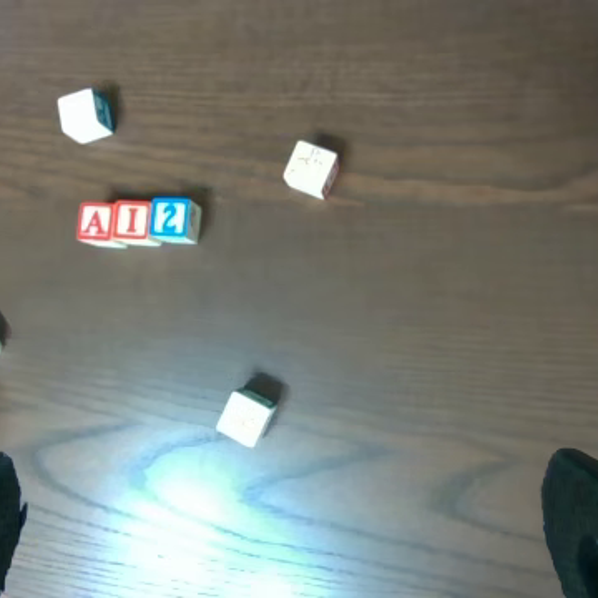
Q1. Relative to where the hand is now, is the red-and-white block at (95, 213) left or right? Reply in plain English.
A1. Confirmed: left.

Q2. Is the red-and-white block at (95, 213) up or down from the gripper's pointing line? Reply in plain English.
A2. The gripper should go down.

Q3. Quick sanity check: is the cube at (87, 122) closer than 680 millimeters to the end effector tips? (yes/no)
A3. yes

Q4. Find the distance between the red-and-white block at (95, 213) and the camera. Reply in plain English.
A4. That's 418 millimeters.

